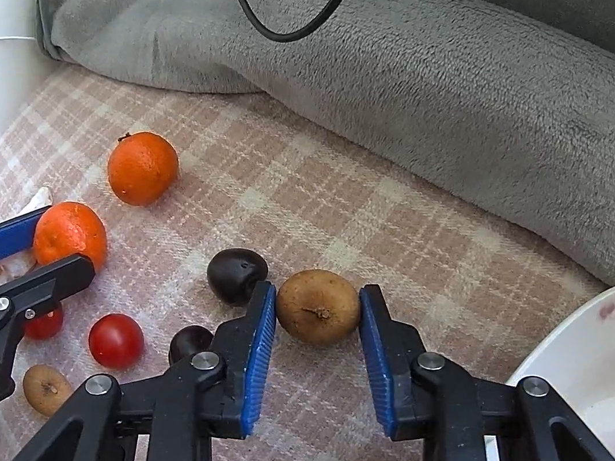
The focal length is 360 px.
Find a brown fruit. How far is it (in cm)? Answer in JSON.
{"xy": [317, 305], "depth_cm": 11.0}
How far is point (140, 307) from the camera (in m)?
0.143
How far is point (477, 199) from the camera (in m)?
0.142
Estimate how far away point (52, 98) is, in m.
0.233
